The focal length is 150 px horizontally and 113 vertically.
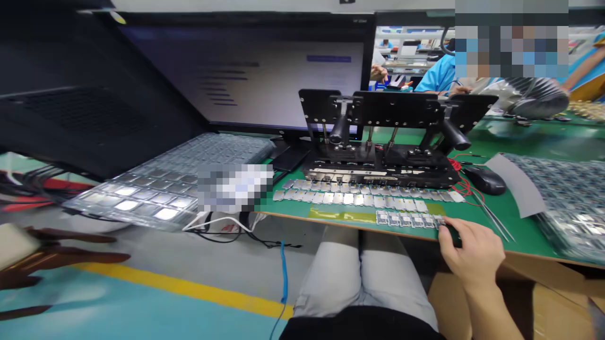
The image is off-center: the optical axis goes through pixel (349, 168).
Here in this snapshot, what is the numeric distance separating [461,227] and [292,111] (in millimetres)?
459

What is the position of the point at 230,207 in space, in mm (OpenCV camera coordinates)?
(-270, 118, 336)

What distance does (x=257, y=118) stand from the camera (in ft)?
1.231

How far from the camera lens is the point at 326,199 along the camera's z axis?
32.8 cm

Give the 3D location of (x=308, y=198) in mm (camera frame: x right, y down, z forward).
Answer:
(-91, 88, 328)

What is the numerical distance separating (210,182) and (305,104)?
11.45 inches

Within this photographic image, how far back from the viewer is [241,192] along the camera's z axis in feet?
1.135

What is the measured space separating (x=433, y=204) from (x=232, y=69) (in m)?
0.556

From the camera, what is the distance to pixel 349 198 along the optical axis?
329 mm

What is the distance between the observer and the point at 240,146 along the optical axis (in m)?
0.426

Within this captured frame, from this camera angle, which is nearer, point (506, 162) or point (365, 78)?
point (365, 78)

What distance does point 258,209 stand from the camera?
0.373 m

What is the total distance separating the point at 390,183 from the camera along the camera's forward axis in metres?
0.349

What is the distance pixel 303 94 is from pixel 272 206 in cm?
35.9

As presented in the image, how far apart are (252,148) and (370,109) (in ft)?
1.153

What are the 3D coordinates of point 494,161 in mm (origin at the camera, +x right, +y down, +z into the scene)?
(394, -28, 401)

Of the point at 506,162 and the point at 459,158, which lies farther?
the point at 459,158

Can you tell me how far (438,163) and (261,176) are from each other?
431 millimetres

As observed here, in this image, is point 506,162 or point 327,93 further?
point 506,162

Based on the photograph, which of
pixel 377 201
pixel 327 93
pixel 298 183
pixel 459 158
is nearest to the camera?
pixel 327 93

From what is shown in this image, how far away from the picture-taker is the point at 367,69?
268 millimetres

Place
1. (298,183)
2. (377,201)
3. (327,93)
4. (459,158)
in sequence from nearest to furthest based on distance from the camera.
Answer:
(327,93)
(377,201)
(298,183)
(459,158)

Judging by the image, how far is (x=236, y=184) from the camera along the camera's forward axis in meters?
0.340
